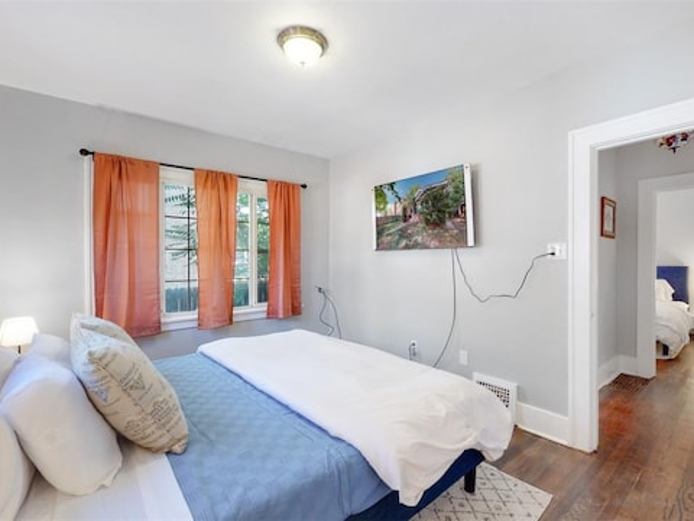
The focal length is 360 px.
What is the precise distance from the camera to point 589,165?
218 centimetres

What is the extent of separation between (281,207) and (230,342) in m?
1.77

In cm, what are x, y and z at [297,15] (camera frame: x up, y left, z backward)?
(126, 25, -187)

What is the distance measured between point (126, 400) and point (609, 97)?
289 centimetres

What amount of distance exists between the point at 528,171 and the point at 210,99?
2479mm

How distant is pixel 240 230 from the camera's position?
3.83 m

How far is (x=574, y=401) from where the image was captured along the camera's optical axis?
224 centimetres

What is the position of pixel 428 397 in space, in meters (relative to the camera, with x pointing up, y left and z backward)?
(-0.60, -0.37, -1.56)

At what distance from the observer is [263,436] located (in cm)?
140

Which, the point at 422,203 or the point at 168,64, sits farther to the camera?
the point at 422,203

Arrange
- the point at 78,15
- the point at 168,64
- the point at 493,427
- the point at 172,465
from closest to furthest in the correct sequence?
the point at 172,465
the point at 493,427
the point at 78,15
the point at 168,64

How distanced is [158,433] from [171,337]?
2.32 m

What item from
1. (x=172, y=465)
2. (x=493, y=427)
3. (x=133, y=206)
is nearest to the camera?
(x=172, y=465)

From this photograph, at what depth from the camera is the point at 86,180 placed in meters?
3.01

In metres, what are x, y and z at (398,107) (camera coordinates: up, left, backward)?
(1.28, -0.44, -2.99)

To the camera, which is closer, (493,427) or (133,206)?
(493,427)

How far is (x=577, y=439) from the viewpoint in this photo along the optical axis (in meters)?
2.23

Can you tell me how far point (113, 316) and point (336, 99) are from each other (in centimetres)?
250

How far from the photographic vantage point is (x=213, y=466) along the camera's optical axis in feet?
3.98

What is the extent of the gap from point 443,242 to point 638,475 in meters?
1.97

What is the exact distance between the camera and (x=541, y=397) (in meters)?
2.44

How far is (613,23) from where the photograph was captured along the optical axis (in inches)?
72.8

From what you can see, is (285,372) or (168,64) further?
(168,64)
